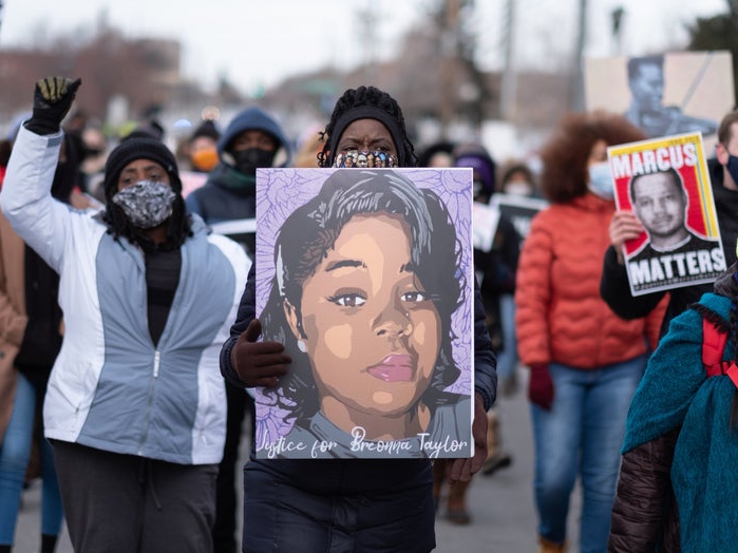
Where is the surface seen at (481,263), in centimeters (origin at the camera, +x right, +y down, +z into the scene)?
(79, -9, 1001)

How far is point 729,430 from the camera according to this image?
4.12m

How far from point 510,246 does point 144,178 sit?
16.6ft

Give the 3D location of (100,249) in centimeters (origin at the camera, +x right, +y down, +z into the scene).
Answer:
(-100, -10, 530)

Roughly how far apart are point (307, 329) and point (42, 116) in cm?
165

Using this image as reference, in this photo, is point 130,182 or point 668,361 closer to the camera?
point 668,361

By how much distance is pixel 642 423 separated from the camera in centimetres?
429

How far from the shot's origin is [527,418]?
41.6 ft

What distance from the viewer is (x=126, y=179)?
219 inches

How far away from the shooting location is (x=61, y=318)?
6.78m

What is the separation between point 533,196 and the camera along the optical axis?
47.7 feet

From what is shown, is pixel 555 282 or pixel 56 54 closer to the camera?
pixel 555 282

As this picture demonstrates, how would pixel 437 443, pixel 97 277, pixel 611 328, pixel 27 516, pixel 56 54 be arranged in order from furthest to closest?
pixel 56 54, pixel 27 516, pixel 611 328, pixel 97 277, pixel 437 443

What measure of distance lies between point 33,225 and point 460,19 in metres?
34.9

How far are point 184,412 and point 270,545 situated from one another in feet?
3.83

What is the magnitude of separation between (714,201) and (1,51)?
1060 inches

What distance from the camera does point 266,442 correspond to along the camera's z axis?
401 cm

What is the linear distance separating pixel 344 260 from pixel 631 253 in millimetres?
2031

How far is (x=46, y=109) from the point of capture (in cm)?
509

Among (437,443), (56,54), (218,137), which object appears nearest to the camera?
(437,443)

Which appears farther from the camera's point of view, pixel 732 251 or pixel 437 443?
pixel 732 251

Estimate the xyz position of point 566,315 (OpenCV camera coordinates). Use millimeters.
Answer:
(939, 183, 6784)

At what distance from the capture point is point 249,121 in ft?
24.4
